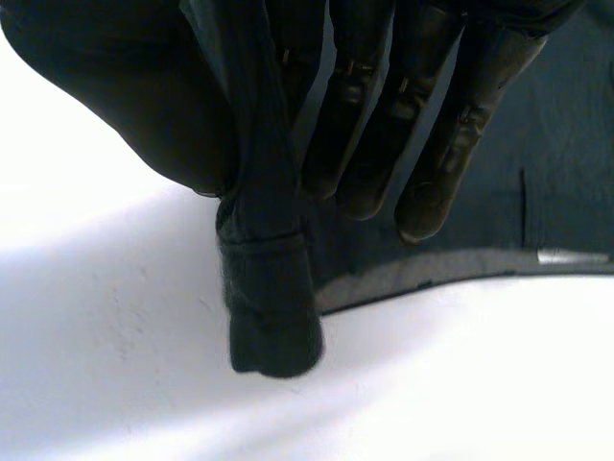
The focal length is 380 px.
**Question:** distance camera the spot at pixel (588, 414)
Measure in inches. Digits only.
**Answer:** 10.1

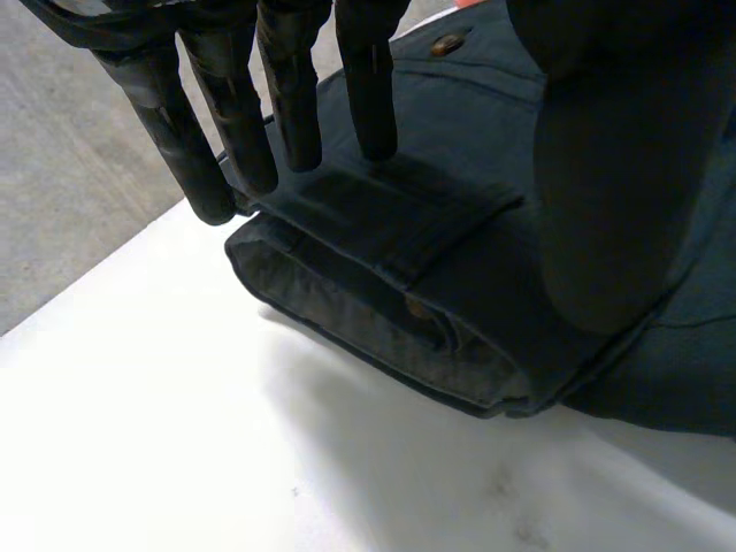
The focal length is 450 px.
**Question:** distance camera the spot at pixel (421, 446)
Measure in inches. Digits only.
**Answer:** 8.8

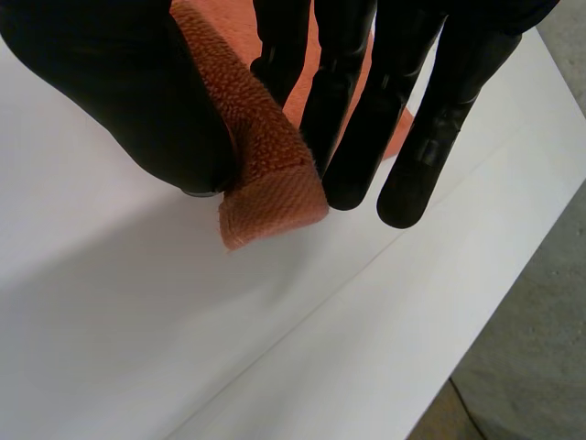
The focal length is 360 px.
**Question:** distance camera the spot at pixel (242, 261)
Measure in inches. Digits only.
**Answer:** 9.8

